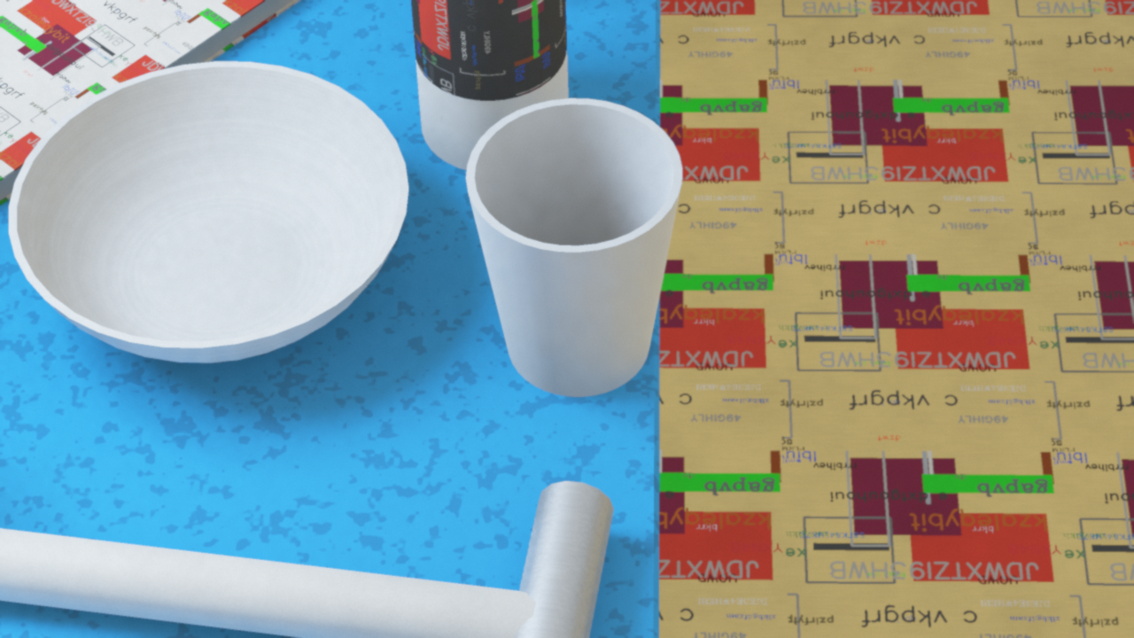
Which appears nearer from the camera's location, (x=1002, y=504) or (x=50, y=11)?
(x=50, y=11)

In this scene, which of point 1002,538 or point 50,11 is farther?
point 1002,538

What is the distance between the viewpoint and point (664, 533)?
177.4cm

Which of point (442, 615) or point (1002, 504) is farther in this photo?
point (1002, 504)

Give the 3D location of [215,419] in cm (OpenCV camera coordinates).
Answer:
(-13.0, 3.7, 103.9)

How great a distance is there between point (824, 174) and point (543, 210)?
95.9cm

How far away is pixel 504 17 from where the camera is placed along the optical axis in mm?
1061

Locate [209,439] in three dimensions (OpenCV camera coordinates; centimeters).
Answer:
(-13.1, 4.4, 103.3)

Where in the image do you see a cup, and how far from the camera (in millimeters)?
(576, 198), 1045 millimeters

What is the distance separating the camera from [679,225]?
6.408 ft

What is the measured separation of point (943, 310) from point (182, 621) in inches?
39.79

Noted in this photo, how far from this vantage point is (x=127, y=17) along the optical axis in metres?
1.169

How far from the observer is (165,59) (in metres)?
1.151

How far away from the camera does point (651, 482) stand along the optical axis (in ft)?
3.331

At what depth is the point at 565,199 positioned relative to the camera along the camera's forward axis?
1045mm

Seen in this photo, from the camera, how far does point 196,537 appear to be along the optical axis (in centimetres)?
100.3

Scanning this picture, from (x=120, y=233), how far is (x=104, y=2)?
0.129 metres

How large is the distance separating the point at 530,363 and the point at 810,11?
3.633ft
